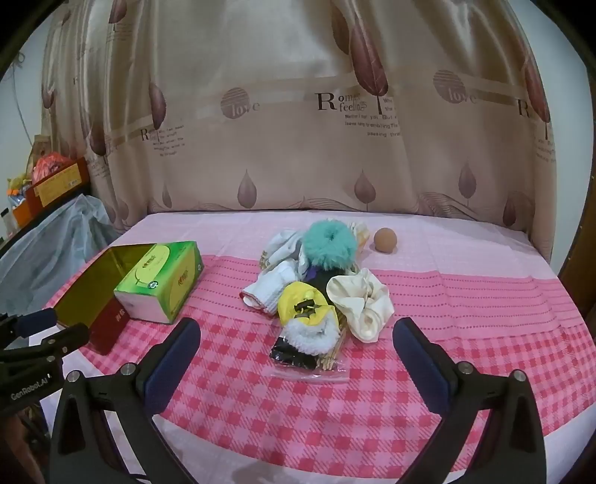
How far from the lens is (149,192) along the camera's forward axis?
666 mm

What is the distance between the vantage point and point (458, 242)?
392 millimetres

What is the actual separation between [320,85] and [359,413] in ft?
1.785

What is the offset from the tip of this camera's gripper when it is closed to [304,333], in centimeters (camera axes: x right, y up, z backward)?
(0.6, -3.7, -6.9)

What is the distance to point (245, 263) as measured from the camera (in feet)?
1.310

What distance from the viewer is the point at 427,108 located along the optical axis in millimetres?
355

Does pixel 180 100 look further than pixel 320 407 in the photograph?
Yes

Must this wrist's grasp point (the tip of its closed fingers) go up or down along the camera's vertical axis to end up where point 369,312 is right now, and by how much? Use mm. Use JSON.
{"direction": "down", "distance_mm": 30}

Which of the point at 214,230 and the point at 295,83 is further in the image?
the point at 214,230

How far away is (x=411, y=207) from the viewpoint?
1.566 ft

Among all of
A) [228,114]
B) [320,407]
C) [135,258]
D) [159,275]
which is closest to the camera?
[320,407]

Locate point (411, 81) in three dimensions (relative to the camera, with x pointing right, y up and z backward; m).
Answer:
(0.233, 0.347, -0.331)

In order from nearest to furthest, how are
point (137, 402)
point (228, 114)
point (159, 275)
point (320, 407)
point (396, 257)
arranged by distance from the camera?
point (137, 402) → point (320, 407) → point (159, 275) → point (396, 257) → point (228, 114)

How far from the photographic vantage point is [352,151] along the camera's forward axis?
44.7 cm

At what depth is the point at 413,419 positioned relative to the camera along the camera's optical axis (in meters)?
0.155

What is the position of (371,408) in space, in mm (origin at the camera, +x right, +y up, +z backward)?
(72, -151, -175)

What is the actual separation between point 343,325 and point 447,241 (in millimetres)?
317

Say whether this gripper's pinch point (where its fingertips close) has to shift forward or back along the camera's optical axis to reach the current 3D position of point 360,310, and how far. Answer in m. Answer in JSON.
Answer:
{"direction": "forward", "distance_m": 0.097}

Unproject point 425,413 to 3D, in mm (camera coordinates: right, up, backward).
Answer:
(125, -158, -156)

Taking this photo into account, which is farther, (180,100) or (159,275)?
(180,100)

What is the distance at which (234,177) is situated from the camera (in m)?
0.546

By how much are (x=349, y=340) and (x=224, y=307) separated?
17.5 centimetres

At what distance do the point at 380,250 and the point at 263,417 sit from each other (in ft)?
1.048

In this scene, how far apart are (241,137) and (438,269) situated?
1.649 feet

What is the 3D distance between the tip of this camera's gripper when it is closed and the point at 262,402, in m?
0.133

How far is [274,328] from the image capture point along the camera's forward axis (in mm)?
273

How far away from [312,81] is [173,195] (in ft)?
1.660
